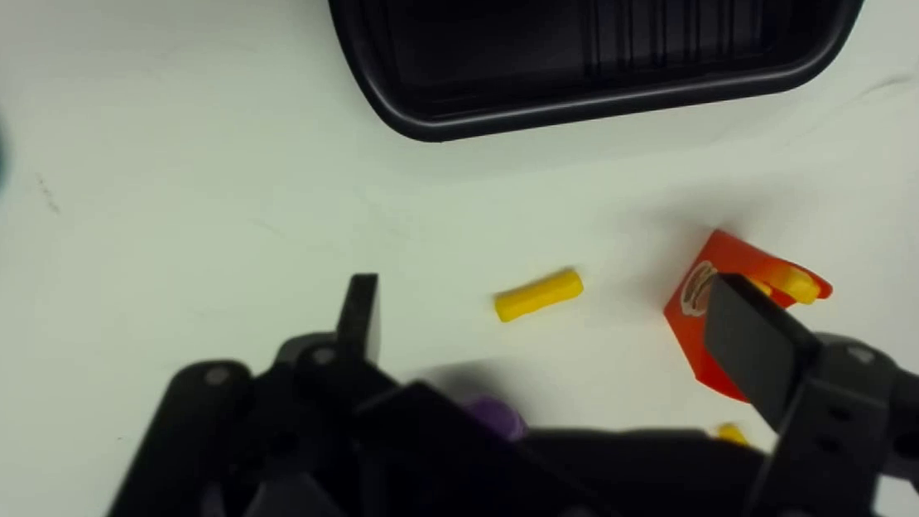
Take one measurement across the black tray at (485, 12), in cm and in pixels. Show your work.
Physical span ≈ 25.2 cm
Edges: (335, 31), (849, 31)
Span in pixels = 849 - 335 = 514 px
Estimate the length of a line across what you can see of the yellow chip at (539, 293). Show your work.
Physical span ≈ 5.5 cm
Edges: (495, 311), (581, 278)
Span in pixels = √((581 - 495)² + (311 - 278)²) = 92 px
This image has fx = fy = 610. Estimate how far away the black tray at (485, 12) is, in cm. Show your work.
Depth = focal length · physical span / span in pixels = 610 · 25.2 / 514 = 29.9 cm
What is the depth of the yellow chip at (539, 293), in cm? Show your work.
Depth = focal length · physical span / span in pixels = 610 · 5.5 / 92 = 36.5 cm
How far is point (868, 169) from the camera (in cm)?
35.1
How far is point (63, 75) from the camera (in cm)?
32.8
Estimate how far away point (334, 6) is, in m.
0.294
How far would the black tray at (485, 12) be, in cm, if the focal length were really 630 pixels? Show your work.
Depth = focal length · physical span / span in pixels = 630 · 25.2 / 514 = 30.9 cm
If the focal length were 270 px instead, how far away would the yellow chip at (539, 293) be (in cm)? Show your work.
Depth = focal length · physical span / span in pixels = 270 · 5.5 / 92 = 16.1 cm
